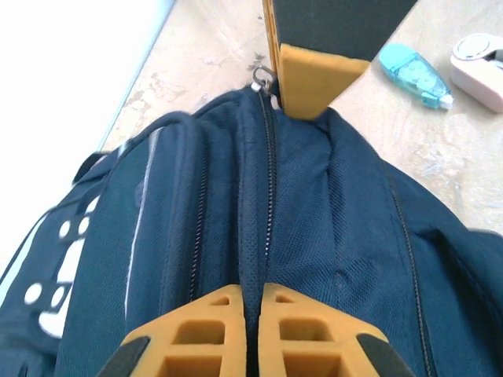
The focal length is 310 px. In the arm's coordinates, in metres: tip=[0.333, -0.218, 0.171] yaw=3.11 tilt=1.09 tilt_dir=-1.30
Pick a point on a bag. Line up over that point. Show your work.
Bag: at (177, 199)
Going straight down, the gripper lands at: (361, 341)
Offset right in the image ≈ -0.024 m
Offset up in the image ≈ 0.035 m
Image right, in the arm's axes = (cos(yaw), sin(yaw)) = (cos(3.11), sin(3.11)) = (-1.000, 0.032)
Image up, in the arm's axes = (-sin(yaw), cos(yaw)) = (-0.032, -1.000)
Move = offset right · image right + offset up · image up = -0.024 · (-1.000, 0.032) + 0.035 · (-0.032, -1.000) = (0.023, -0.036) m
New position = tip + move = (0.333, -0.218) + (0.023, -0.036) = (0.356, -0.254) m
Length of the move = √(0.023² + (-0.036)²) = 0.043 m
Lined up before the move (within 0.02 m)? 0.043 ≥ 0.02, so no
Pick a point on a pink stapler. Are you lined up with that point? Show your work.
Pink stapler: at (477, 54)
Going straight down, the gripper lands at: (361, 341)
Offset right in the image ≈ 0.130 m
Offset up in the image ≈ 0.194 m
Image right, in the arm's axes = (cos(yaw), sin(yaw)) = (cos(3.11), sin(3.11)) = (-1.000, 0.032)
Image up, in the arm's axes = (-sin(yaw), cos(yaw)) = (-0.032, -1.000)
Move = offset right · image right + offset up · image up = 0.130 · (-1.000, 0.032) + 0.194 · (-0.032, -1.000) = (-0.136, -0.190) m
New position = tip + move = (0.333, -0.218) + (-0.136, -0.190) = (0.197, -0.408) m
Length of the move = √((-0.136)² + (-0.190)²) = 0.234 m
Lined up (within 0.02 m)? 0.234 ≥ 0.02, so no
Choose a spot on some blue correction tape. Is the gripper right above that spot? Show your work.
Blue correction tape: at (404, 66)
Going straight down, the gripper lands at: (361, 341)
Offset right in the image ≈ 0.082 m
Offset up in the image ≈ 0.221 m
Image right, in the arm's axes = (cos(yaw), sin(yaw)) = (cos(3.11), sin(3.11)) = (-1.000, 0.032)
Image up, in the arm's axes = (-sin(yaw), cos(yaw)) = (-0.032, -1.000)
Move = offset right · image right + offset up · image up = 0.082 · (-1.000, 0.032) + 0.221 · (-0.032, -1.000) = (-0.089, -0.218) m
New position = tip + move = (0.333, -0.218) + (-0.089, -0.218) = (0.244, -0.436) m
Length of the move = √((-0.089)² + (-0.218)²) = 0.235 m
Lined up (within 0.02 m)? 0.235 ≥ 0.02, so no
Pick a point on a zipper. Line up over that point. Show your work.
Zipper: at (268, 114)
Going straight down, the gripper lands at: (361, 341)
Offset right in the image ≈ 0.010 m (measured in the arm's xy plane; from this camera angle, the point appears left of the landing spot)
Offset up in the image ≈ 0.070 m
Image right, in the arm's axes = (cos(yaw), sin(yaw)) = (cos(3.11), sin(3.11)) = (-1.000, 0.032)
Image up, in the arm's axes = (-sin(yaw), cos(yaw)) = (-0.032, -1.000)
Move = offset right · image right + offset up · image up = 0.010 · (-1.000, 0.032) + 0.070 · (-0.032, -1.000) = (-0.012, -0.070) m
New position = tip + move = (0.333, -0.218) + (-0.012, -0.070) = (0.321, -0.288) m
Length of the move = √((-0.012)² + (-0.070)²) = 0.071 m
Lined up before the move (within 0.02 m)? 0.071 ≥ 0.02, so no
